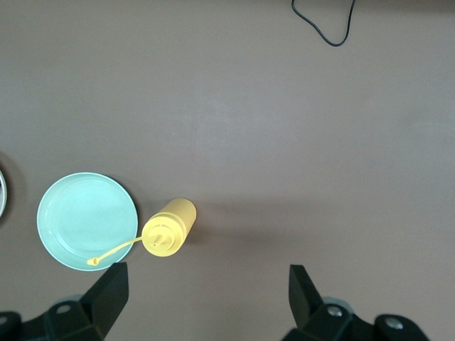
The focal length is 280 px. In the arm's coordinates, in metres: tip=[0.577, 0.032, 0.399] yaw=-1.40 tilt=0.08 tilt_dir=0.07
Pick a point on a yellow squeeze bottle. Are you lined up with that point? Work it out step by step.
Yellow squeeze bottle: at (168, 227)
Going straight down, the gripper lands at: (220, 194)
Error right in the picture ≈ -0.073 m
Error up in the picture ≈ -0.028 m
Picture right, in the arm's axes = (cos(yaw), sin(yaw)) = (cos(-1.40), sin(-1.40)) = (0.170, -0.985)
Picture up, in the arm's axes = (-sin(yaw), cos(yaw)) = (0.985, 0.170)
Move = error right × picture right + error up × picture up = -0.073 × (0.170, -0.985) + (-0.028) × (0.985, 0.170) = (-0.040, 0.067) m
Goal = tip + move = (0.577, 0.032) + (-0.040, 0.067) = (0.537, 0.099) m
Distance to move = √((-0.040)² + 0.067²) = 0.078 m
Lined up (within 0.02 m)? 0.078 ≥ 0.02, so no
